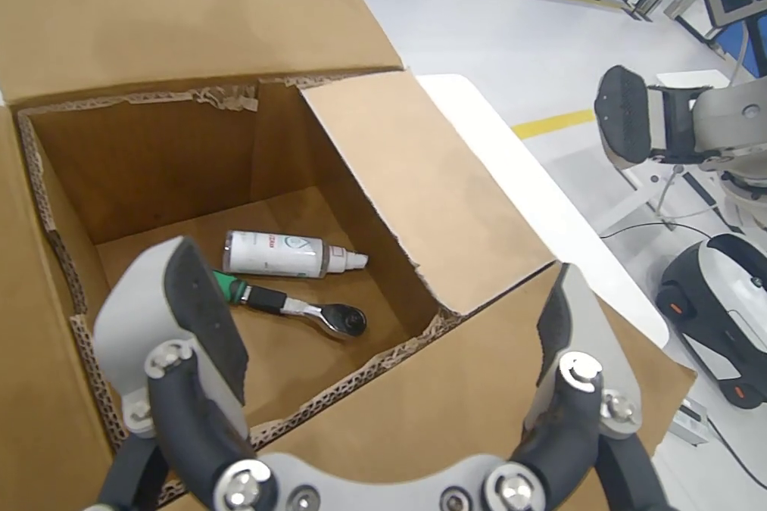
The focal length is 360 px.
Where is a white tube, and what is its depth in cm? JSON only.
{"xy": [247, 253], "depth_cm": 33.3}
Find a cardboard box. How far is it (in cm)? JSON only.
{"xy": [201, 100], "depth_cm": 26.0}
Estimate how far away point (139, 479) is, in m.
0.071
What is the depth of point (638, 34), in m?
3.789
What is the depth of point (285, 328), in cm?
34.0
